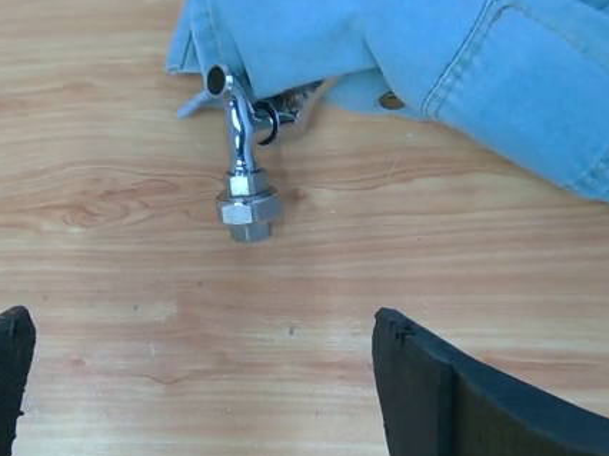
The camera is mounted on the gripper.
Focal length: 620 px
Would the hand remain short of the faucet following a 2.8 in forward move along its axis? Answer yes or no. Yes.
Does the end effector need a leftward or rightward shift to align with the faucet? right
